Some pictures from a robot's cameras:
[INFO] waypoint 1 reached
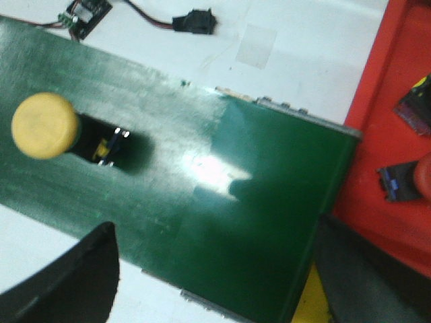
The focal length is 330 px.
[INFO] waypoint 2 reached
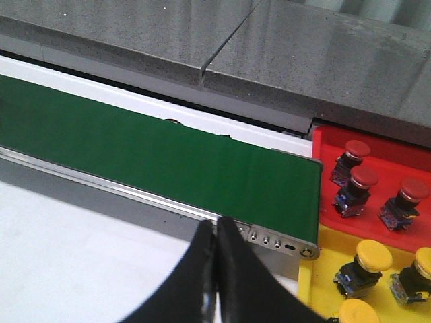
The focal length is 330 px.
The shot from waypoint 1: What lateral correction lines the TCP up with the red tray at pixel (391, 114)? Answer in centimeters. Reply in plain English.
The lateral move that lines the hand up with the red tray at pixel (391, 114) is 15.3 centimetres to the right.
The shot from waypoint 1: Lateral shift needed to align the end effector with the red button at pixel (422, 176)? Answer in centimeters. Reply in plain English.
The side offset from the fingertips to the red button at pixel (422, 176) works out to 13.3 centimetres to the right.
